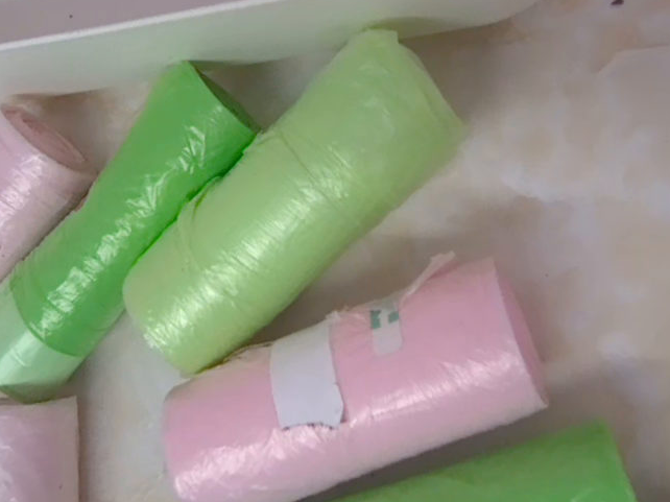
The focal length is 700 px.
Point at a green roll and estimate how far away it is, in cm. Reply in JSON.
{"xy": [366, 135], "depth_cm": 23.6}
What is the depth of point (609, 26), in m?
0.258
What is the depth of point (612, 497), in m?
0.207
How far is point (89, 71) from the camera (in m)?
0.282
